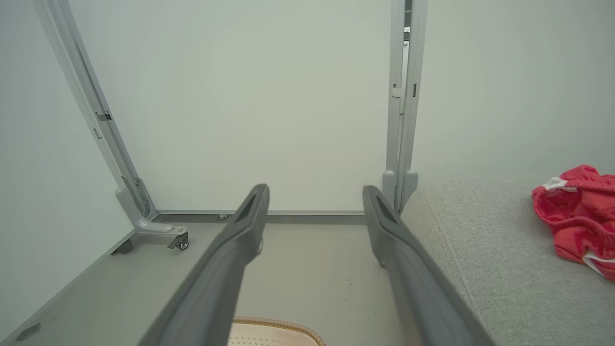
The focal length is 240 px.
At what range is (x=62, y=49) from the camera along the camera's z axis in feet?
2.13

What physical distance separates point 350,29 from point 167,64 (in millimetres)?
557

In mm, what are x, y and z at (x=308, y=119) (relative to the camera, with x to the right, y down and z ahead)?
(5, -163, 736)

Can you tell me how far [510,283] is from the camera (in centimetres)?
25.4

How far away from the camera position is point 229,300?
69 mm

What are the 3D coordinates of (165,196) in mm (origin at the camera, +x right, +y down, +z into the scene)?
(-583, 99, 965)

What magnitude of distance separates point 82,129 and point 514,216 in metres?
1.08

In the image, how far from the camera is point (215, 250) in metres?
0.08

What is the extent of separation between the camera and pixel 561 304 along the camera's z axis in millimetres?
217

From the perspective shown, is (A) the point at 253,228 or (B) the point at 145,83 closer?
(A) the point at 253,228

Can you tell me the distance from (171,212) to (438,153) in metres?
1.04

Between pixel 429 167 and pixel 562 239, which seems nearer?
pixel 562 239

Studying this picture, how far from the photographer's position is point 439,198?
1.410 feet

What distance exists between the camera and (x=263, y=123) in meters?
0.76

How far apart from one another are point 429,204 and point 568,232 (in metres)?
0.19

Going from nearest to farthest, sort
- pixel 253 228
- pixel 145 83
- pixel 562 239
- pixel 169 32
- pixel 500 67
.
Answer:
1. pixel 253 228
2. pixel 562 239
3. pixel 500 67
4. pixel 169 32
5. pixel 145 83

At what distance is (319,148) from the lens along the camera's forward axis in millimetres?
772

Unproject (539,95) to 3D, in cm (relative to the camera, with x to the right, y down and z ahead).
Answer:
(61.9, -20.5, 60.0)

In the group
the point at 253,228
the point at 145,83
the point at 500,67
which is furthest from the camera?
the point at 145,83

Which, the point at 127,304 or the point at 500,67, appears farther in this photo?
the point at 127,304

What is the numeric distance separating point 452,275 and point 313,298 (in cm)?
43.4

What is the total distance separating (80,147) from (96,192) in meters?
0.15

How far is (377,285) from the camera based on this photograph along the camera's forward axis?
0.65 metres
